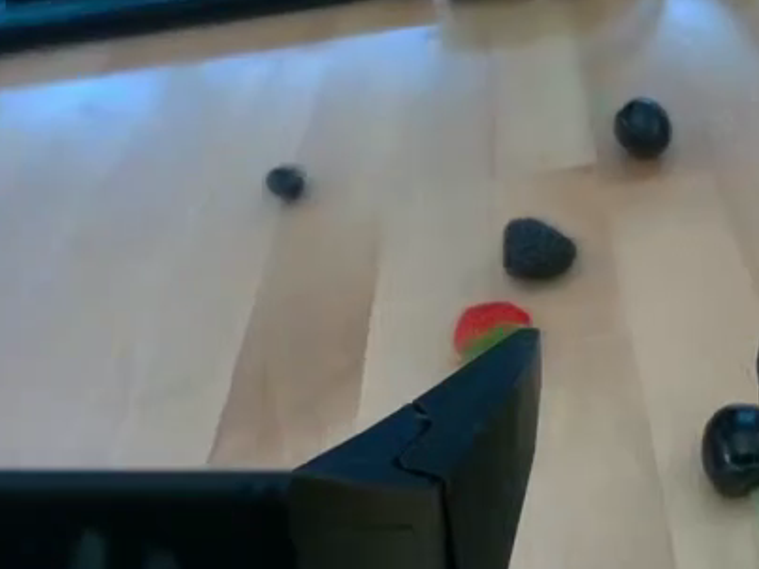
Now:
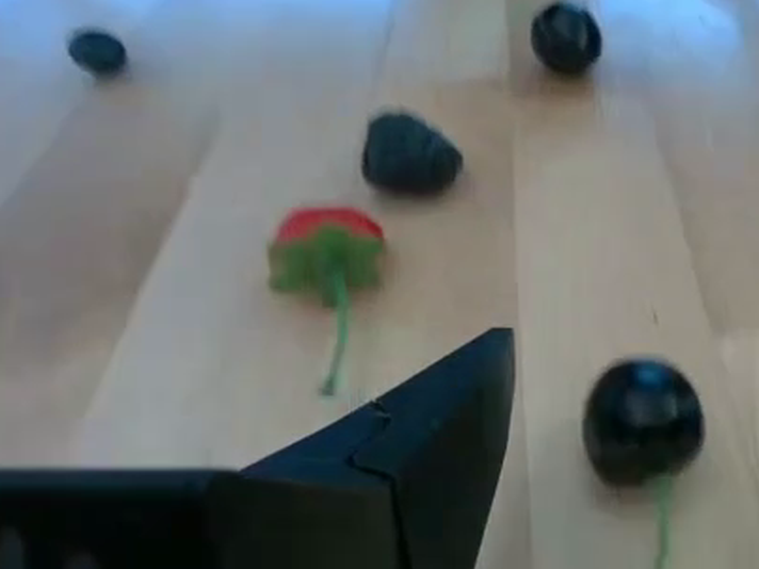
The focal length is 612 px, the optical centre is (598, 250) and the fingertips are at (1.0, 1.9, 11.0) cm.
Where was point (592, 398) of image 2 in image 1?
[706, 436]
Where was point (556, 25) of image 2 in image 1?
[634, 119]
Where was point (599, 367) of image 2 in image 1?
[711, 413]
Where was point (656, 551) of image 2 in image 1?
out of view
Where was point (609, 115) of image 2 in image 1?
[684, 188]
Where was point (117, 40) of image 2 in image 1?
[300, 171]
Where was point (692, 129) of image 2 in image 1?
[754, 195]
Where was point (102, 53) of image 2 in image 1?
[288, 184]
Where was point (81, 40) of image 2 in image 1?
[273, 175]
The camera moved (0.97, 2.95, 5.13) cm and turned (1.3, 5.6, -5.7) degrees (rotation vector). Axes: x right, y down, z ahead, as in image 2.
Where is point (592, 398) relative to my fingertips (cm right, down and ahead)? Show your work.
Same point in image 1: (706, 436)
Lens distortion: small
With the camera's turn undone = (706, 436) rotated by (-1.3, -5.6, 5.7) degrees = (626, 456)
Parallax in y = 456 - 398 = 58 px
Pixels from centre = 456 - 250 = 206 px
Depth = (focal length * move down - pixels from centre * move ahead) / parallax = (612 * 2.95 - 206 * 5.13) / 58 = (1805.4 - 1056.78) / 58 = 748.62 / 58 = 12.9 cm
Right of the camera = (x - centre x) * depth / focal length = (592 - 598) * 12.9 / 612 = -0.1 cm
Down from the camera = (y - centre y) * depth / focal length = (398 - 250) * 12.9 / 612 = 3.1 cm
From the fingertips = (right, down, depth) - fingertips = (-0.1, 3.1, 12.9) - (1.0, 1.9, 11.0) = (-1.1, 1.2, 1.9) cm
Between the fingers? no
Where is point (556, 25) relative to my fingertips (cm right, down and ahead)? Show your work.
Same point in image 1: (634, 119)
Lens distortion: small
With the camera's turn undone = (634, 119) rotated by (-1.3, -5.6, 5.7) degrees = (586, 135)
Parallax in y = 135 - 25 = 110 px
Pixels from centre = 135 - 250 = -115 px
Depth = (focal length * move down - pixels from centre * move ahead) / parallax = (612 * 2.95 - (-115) * 5.13) / 110 = (1805.4 - (-589.95)) / 110 = 2395.35 / 110 = 21.8 cm
Right of the camera = (x - centre x) * depth / focal length = (556 - 598) * 21.8 / 612 = -1.5 cm
Down from the camera = (y - centre y) * depth / focal length = (25 - 250) * 21.8 / 612 = -8.0 cm
From the fingertips = (right, down, depth) - fingertips = (-1.5, -8.0, 21.8) - (1.0, 1.9, 11.0) = (-2.5, -9.9, 10.8) cm
Between the fingers? no
